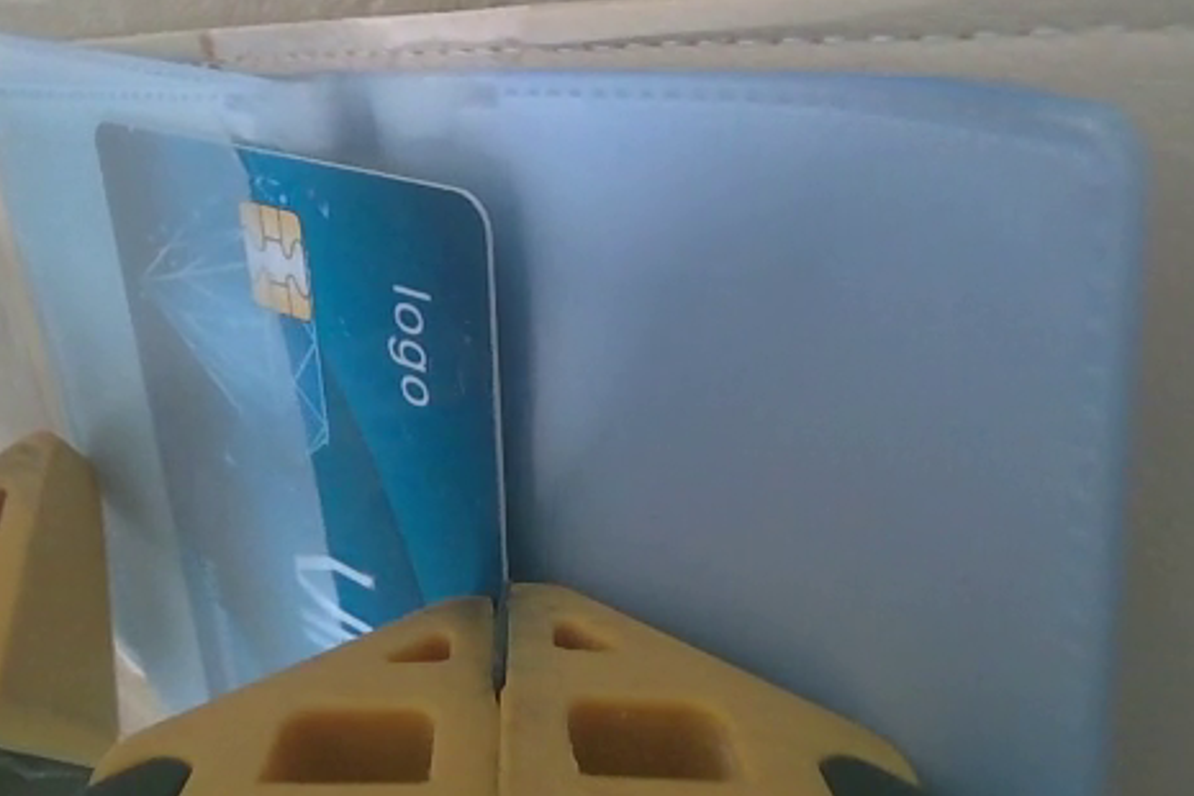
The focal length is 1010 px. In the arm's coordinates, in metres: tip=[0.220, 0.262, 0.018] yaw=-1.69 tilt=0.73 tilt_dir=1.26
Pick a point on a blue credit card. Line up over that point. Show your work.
Blue credit card: pixel (365, 412)
Where the gripper would land: (560, 601)
Gap right in the picture ≈ -0.017 m
Gap up in the picture ≈ 0.018 m
Picture right, in the arm's axes = (cos(yaw), sin(yaw)) = (cos(-1.69), sin(-1.69)) = (-0.119, -0.993)
Picture up, in the arm's axes = (-sin(yaw), cos(yaw)) = (0.993, -0.119)
Move = gap right · picture right + gap up · picture up = -0.017 · (-0.119, -0.993) + 0.018 · (0.993, -0.119) = (0.020, 0.015) m
Goal = tip + move = (0.220, 0.262) + (0.020, 0.015) = (0.240, 0.277) m
Distance to move = √(0.020² + 0.015²) = 0.025 m
Lined up already (within 0.02 m)? 0.025 ≥ 0.02, so no
